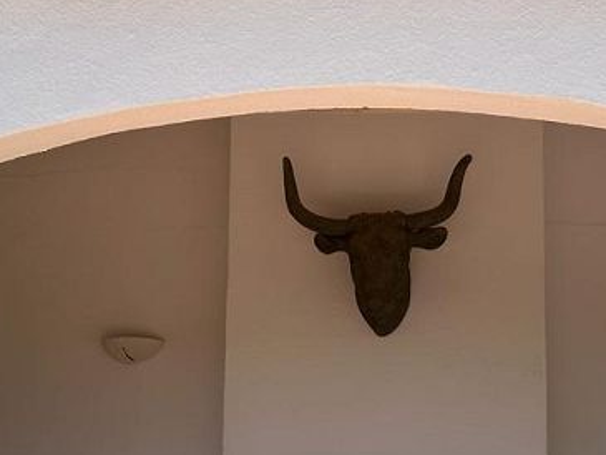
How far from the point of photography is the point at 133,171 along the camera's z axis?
36.3 ft

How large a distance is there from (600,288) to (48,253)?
3.69 meters

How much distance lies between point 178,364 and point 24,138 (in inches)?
143

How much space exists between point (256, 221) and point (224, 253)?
1.69ft

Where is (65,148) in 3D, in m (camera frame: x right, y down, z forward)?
(-1.61, -0.53, 11.10)

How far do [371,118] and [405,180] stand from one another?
0.46 metres

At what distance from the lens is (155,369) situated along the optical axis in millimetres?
10692

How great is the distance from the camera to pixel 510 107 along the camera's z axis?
283 inches

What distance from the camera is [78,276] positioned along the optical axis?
1099 centimetres

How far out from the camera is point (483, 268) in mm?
10113

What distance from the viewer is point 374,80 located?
7.09 meters

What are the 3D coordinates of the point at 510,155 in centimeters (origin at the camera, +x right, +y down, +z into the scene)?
(131, -46, 1030)

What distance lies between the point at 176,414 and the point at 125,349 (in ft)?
1.77

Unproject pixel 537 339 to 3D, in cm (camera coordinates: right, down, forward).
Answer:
(144, 69, 999)

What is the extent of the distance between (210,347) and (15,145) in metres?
3.55

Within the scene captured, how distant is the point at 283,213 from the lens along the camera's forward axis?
10.3 m

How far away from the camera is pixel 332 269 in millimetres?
10176

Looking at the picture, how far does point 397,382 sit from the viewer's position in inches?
393
